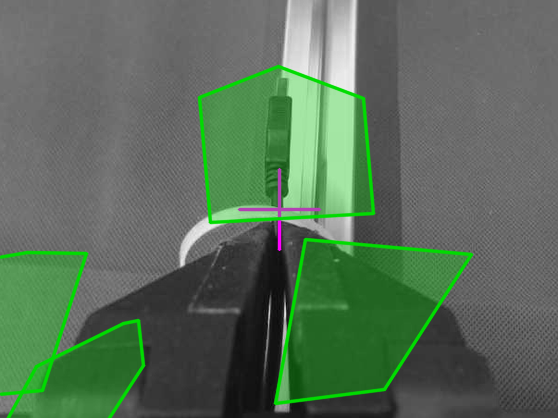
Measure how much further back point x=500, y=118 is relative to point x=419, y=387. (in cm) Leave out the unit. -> 19.9
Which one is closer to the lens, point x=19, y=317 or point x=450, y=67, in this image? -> point x=19, y=317
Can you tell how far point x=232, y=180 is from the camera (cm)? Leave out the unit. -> 25.0
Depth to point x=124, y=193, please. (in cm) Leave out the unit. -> 24.6
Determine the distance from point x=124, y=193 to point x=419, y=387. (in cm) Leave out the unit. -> 19.6
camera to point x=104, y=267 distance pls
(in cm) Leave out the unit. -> 23.1
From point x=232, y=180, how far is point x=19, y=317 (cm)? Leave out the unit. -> 9.6
